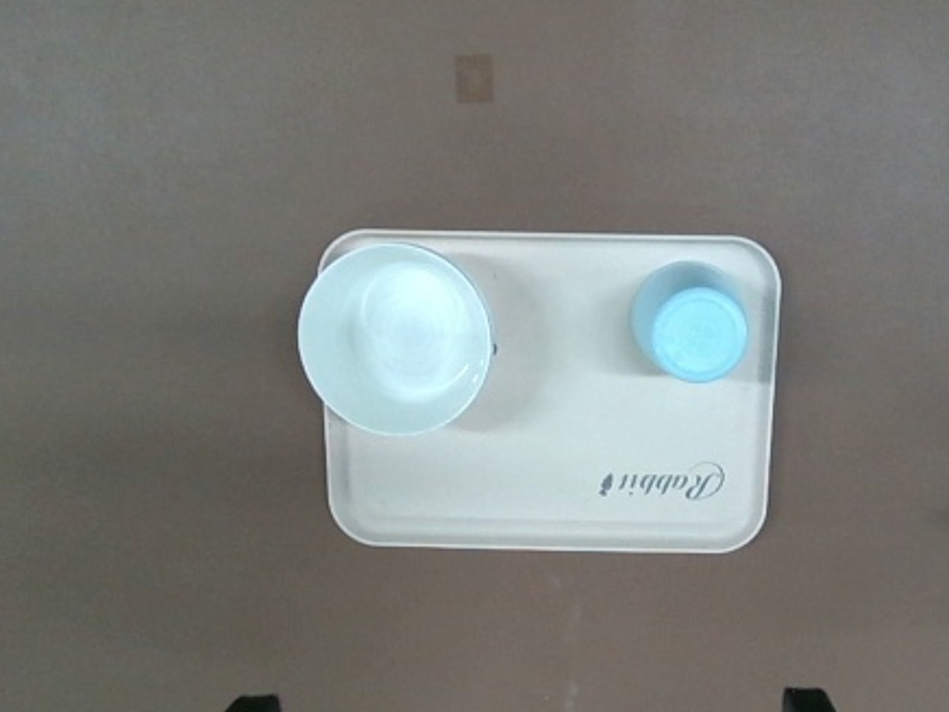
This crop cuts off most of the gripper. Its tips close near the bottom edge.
In this image, the white bowl seen at (395, 338) sits on the gripper's left.
The gap between the jaw tips and the tray seen at (540, 510) is about forty-four centimetres.
In the wrist camera image, the vertical offset of the white bowl seen at (395, 338) from the gripper's pointing line is six centimetres up.
The approach-axis offset between the TCP and the white bowl seen at (395, 338) is forty centimetres.
